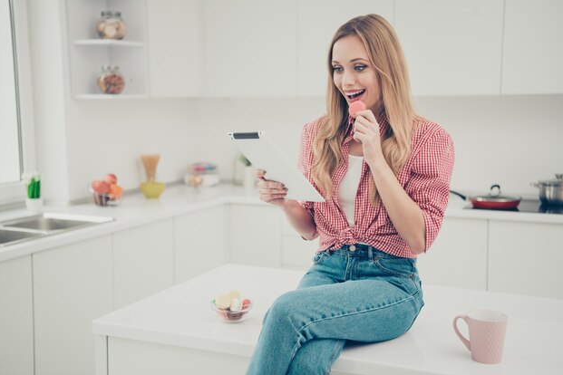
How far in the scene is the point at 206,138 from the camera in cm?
442

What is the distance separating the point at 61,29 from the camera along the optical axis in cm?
320

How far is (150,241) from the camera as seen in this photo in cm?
317

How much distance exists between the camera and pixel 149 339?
1.61 metres

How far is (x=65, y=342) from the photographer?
2.67 m

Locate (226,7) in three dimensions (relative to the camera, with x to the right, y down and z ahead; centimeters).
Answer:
(-32, -105, 391)

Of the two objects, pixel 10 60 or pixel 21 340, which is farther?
pixel 10 60

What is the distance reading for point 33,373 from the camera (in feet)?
8.29

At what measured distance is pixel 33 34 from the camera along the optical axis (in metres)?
3.24

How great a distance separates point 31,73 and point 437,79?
204 centimetres

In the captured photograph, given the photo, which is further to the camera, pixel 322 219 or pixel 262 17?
pixel 262 17

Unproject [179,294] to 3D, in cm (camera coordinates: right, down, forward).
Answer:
(-29, 30, 188)

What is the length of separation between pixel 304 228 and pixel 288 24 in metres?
2.07

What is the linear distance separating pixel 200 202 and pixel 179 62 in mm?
836

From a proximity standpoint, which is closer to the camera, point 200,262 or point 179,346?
point 179,346

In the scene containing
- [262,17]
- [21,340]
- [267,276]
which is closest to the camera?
[267,276]

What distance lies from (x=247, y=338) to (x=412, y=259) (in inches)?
18.8

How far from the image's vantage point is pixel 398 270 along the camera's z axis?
1.68 meters

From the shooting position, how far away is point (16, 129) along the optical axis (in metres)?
3.24

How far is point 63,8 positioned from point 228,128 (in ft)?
4.66

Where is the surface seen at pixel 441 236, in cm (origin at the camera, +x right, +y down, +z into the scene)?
(80, 25, 332)

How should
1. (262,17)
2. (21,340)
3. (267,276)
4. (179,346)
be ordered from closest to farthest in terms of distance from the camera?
(179,346) → (267,276) → (21,340) → (262,17)

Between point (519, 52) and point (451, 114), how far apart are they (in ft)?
1.91
